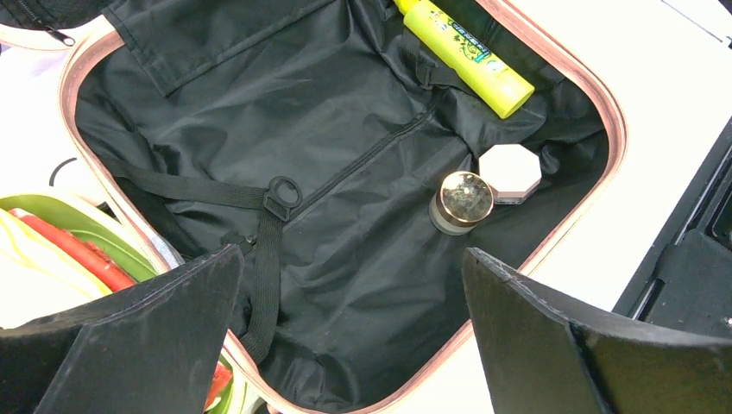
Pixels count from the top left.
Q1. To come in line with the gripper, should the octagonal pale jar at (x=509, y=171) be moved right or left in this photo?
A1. Left

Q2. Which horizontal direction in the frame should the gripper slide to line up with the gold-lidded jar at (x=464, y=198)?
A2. Right

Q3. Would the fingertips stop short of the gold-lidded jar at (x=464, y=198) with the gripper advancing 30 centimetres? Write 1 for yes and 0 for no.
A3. 0

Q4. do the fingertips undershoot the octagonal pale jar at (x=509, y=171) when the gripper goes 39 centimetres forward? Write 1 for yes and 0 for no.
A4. 0

